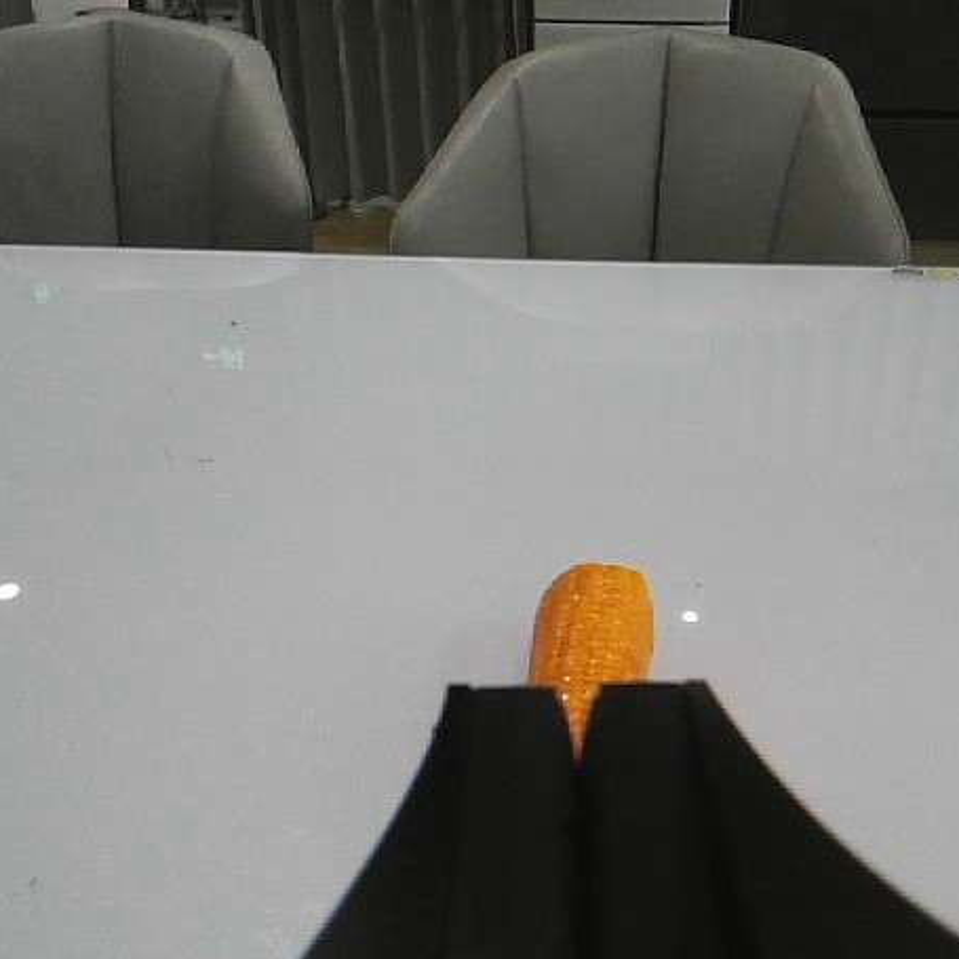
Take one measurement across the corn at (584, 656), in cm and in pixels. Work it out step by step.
Physical size ≈ 4.0 cm
Edges: (531, 649), (648, 665)
Apparent size = √((648 - 531)² + (665 - 649)²) = 118 px
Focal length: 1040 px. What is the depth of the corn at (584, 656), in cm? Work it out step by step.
Depth = focal length · physical size / apparent size = 1040 · 4.0 / 118 = 35.3 cm
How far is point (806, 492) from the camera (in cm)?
52.9
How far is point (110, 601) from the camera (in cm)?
44.3
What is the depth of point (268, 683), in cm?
39.7
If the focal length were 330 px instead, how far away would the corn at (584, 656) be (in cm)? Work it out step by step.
Depth = focal length · physical size / apparent size = 330 · 4.0 / 118 = 11.2 cm
